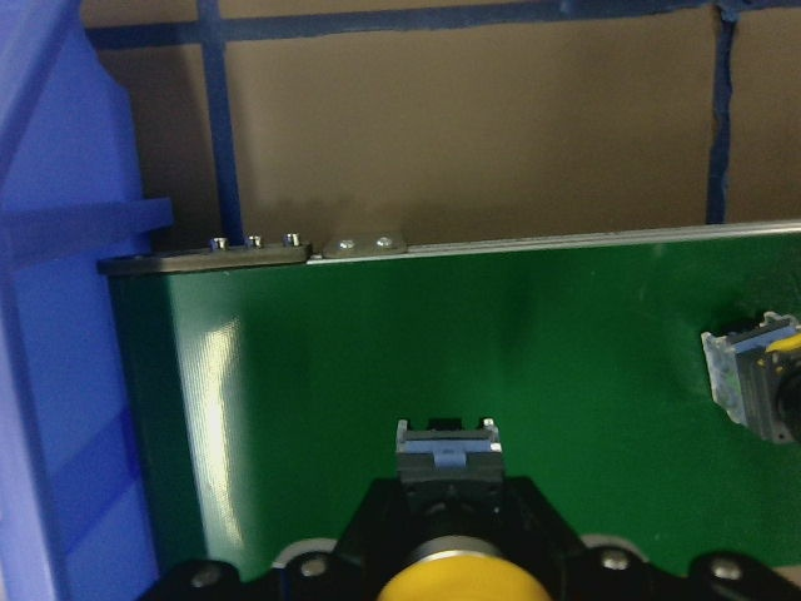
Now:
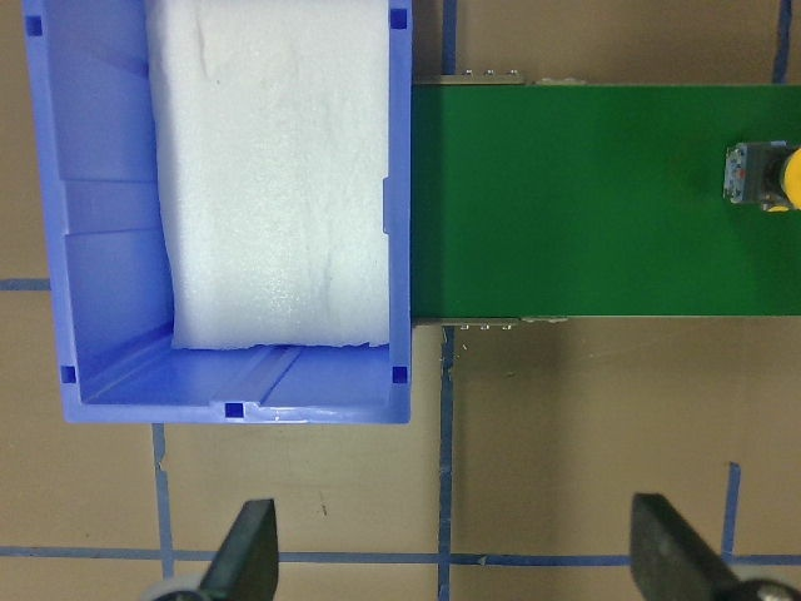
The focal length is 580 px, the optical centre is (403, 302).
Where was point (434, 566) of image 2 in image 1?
out of view
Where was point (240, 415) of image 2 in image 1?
out of view
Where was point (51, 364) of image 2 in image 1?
out of view
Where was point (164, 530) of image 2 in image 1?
out of view
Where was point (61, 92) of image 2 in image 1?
out of view
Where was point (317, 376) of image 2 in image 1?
out of view
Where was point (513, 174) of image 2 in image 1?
[304, 399]
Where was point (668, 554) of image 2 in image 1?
on the gripper
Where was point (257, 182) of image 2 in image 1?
out of view
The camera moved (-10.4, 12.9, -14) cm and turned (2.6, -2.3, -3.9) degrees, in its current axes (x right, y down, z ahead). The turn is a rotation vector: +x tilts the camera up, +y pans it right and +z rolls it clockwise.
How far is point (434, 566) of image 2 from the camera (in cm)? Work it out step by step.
In image 1: out of view, so can't triangulate
Depth by eye ≈ 50.0 cm
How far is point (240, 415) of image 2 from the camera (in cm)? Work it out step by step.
In image 1: out of view, so can't triangulate
Depth by eye ≈ 33.2 cm
